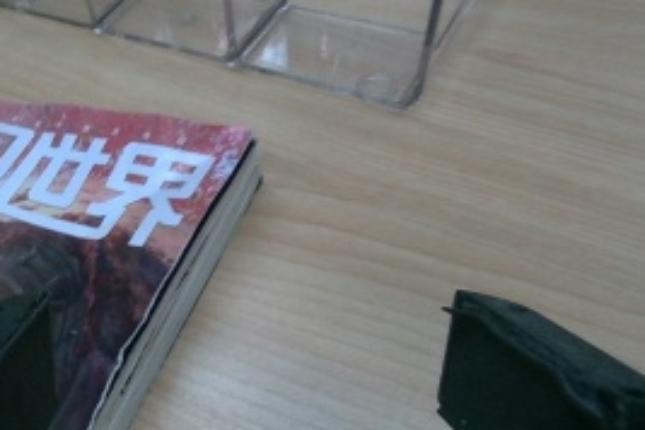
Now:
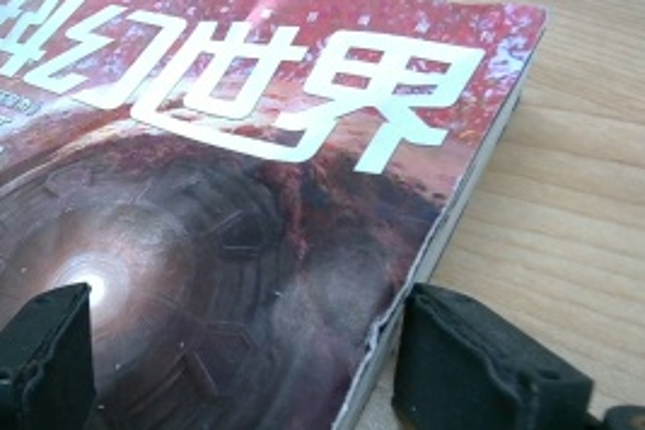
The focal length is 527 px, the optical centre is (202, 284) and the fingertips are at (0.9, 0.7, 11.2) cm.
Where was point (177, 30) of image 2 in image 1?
[27, 139]
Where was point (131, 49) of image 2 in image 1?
out of view
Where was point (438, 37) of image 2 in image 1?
[190, 148]
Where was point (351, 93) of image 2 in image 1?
[135, 188]
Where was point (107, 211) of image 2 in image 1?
out of view
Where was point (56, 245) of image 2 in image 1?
out of view
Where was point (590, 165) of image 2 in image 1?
[300, 227]
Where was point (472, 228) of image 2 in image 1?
[223, 276]
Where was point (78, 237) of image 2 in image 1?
out of view
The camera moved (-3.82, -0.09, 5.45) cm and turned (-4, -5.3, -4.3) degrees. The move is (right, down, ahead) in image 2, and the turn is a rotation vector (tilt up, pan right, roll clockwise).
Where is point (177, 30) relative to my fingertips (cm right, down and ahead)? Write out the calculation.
Match in image 1: (27, 139)
Lens distortion: small
With the camera's turn undone = (27, 139) rotated by (4, 5.3, 4.3) degrees = (89, 92)
Shift in x = 89 - 177 = -88 px
Pixels from centre = 89 - 202 = -113 px
Depth = (focal length × move right - pixels from centre × move ahead) / shift = (527 × (-3.82) - (-113) × 5.45) / (-88) = (-2013.14 - (-615.85)) / (-88) = -1397.29 / (-88) = 15.9 cm
Right of the camera = (x - centre x) × depth / focal length = (177 - 202) × 15.9 / 527 = -0.8 cm
Down from the camera = (y - centre y) × depth / focal length = (30 - 284) × 15.9 / 527 = -7.7 cm
Offset = (right, down, depth) - fingertips = (-0.8, -7.7, 15.9) - (0.9, 0.7, 11.2) = (-1.7, -8.4, 4.7) cm
Between the fingers? no
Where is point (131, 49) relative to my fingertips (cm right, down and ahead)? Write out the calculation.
Match in image 1: out of view, so can't triangulate
Estimated depth ≈ 15.7 cm
Right of the camera = (x - centre x) × depth / focal length = (131 - 202) × 15.7 / 527 = -2.1 cm
Down from the camera = (y - centre y) × depth / focal length = (49 - 284) × 15.7 / 527 = -7.0 cm
Offset = (right, down, depth) - fingertips = (-2.1, -7.0, 15.7) - (0.9, 0.7, 11.2) = (-3.0, -7.7, 4.5) cm
Between the fingers? no
